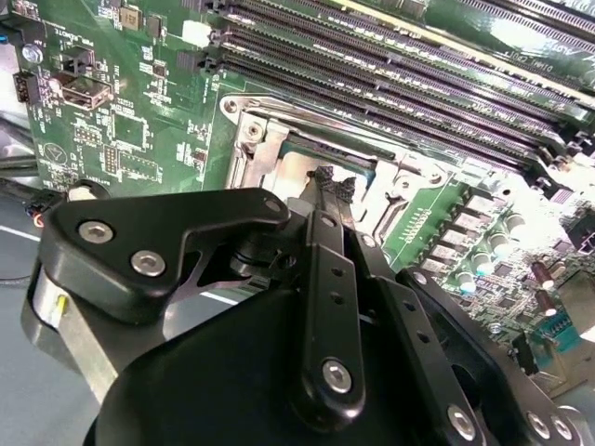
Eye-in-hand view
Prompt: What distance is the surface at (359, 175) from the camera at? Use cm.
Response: 16.1 centimeters

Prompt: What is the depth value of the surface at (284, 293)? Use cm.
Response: 8.8 centimeters

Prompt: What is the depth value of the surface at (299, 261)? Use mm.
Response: 100 millimeters

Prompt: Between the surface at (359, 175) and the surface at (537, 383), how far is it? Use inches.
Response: 6.2 inches

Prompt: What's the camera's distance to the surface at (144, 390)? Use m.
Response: 0.054 meters

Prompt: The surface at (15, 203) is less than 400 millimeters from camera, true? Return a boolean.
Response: true

